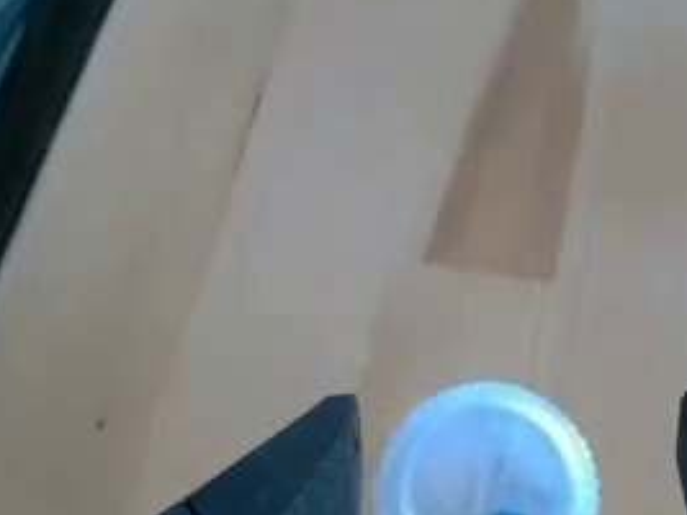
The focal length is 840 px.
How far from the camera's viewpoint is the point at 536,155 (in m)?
0.201

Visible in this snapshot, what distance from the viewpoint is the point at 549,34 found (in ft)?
0.703

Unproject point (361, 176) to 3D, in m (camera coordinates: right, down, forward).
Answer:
(0.005, -0.020, 0.207)

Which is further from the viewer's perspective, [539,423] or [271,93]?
[271,93]

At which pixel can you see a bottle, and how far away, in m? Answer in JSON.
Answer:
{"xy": [490, 500], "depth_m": 0.167}

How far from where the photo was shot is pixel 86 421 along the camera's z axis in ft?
0.636

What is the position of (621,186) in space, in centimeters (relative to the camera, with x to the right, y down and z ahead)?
(6.7, -1.7, 19.3)

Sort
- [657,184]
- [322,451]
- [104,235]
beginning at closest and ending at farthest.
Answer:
1. [322,451]
2. [657,184]
3. [104,235]

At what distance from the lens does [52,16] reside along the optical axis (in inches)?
9.56

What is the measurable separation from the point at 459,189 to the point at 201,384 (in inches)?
2.96

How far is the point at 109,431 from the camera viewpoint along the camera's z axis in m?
0.192

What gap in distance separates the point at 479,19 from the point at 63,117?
112mm

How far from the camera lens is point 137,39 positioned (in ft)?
0.775

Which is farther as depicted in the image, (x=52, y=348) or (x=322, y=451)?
(x=52, y=348)

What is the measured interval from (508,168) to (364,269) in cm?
4.3

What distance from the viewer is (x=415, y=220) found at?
7.84 inches

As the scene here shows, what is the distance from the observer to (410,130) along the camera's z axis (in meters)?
0.210

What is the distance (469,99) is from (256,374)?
0.086 meters
